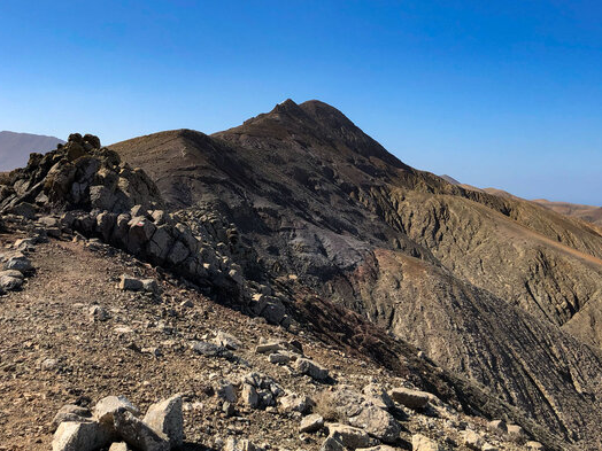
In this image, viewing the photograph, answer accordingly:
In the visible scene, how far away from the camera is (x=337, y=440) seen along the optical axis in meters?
5.56

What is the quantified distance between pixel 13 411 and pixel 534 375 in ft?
114

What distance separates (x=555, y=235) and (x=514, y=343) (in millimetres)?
50912

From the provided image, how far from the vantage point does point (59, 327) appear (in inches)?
283

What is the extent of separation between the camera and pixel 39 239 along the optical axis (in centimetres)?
1168

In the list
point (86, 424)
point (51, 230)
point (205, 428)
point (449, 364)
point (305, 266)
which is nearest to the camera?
point (86, 424)

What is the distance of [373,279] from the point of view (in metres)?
42.1

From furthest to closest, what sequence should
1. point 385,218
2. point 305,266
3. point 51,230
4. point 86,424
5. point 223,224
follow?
point 385,218
point 305,266
point 223,224
point 51,230
point 86,424

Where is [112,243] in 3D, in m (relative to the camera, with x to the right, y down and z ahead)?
(-6.21, 0.60, 13.19)

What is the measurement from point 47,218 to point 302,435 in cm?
1196

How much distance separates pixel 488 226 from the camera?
6652 centimetres

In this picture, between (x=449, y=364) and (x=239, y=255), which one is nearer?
(x=239, y=255)

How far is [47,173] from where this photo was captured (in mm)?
16365

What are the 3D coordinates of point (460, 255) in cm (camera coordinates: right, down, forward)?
(2388, 451, 6403)

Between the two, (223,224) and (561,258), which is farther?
(561,258)

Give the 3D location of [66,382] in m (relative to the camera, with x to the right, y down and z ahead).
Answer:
(-3.34, 2.23, 5.67)

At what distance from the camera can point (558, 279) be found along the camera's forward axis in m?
54.1

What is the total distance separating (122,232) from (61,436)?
9.81 meters

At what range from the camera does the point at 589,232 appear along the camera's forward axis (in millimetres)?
80709

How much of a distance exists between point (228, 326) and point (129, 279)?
8.95 ft

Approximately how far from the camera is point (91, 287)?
31.3 ft

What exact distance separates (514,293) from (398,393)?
52193 millimetres
